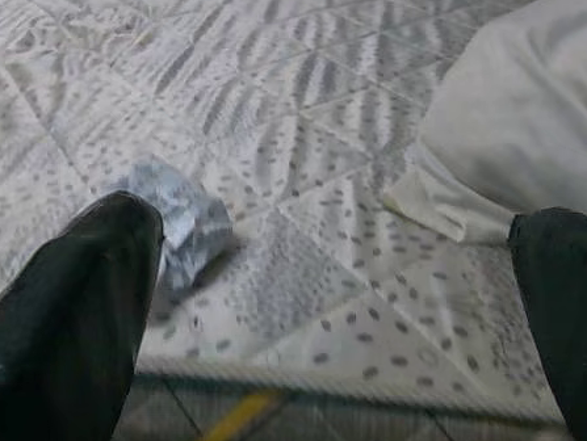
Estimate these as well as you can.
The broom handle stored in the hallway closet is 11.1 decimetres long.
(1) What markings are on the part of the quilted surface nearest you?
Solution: Small dark oval spots
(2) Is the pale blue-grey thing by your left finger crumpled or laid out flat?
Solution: It is crumpled up.
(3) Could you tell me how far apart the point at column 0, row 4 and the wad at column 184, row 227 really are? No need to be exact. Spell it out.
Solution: six hundred thirty-two millimetres
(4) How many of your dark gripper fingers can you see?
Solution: You can see two dark gripper fingers.
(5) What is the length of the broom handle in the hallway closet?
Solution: The broom handle is 11.1 decimetres long.
